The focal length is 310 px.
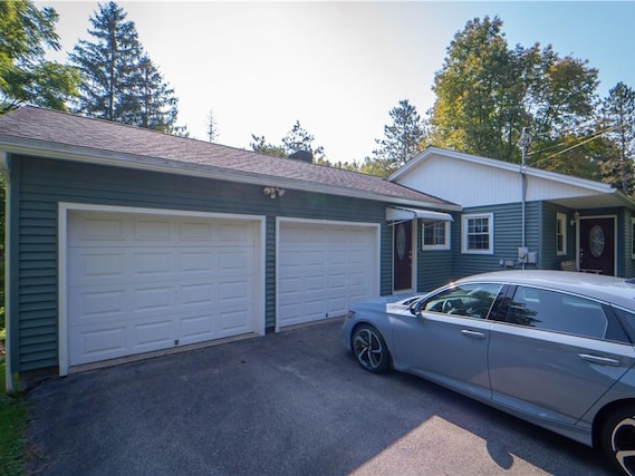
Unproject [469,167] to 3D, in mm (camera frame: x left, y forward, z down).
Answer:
(-5003, 9898, -2304)

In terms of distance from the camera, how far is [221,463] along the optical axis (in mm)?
2521

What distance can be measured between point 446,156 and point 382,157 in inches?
845

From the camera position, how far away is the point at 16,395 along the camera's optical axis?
146 inches

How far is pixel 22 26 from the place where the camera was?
9341mm

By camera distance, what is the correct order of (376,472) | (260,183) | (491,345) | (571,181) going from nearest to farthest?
(376,472) < (491,345) < (260,183) < (571,181)

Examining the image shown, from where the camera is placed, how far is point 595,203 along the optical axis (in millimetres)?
9251

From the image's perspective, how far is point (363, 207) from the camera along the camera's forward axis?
751 cm

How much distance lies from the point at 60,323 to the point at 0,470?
202 centimetres

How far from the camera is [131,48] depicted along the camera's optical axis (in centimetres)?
2101

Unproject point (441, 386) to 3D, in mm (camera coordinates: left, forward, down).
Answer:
(-1457, 3538, 1741)

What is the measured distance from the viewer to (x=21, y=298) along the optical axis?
12.9 feet

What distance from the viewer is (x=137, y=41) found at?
21.2 metres

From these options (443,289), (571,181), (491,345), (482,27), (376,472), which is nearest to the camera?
(376,472)

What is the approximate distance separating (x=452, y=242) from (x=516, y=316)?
25.8ft

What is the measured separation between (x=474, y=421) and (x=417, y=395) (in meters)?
0.67

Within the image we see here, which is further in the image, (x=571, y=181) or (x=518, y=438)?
(x=571, y=181)

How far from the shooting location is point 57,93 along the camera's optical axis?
1001cm

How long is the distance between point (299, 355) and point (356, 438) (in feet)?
7.24

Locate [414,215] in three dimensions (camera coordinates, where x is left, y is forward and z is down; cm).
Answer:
(-244, 758, -55)

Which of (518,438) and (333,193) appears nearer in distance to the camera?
(518,438)

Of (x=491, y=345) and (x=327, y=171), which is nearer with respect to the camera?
(x=491, y=345)

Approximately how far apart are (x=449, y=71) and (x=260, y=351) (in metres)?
21.9
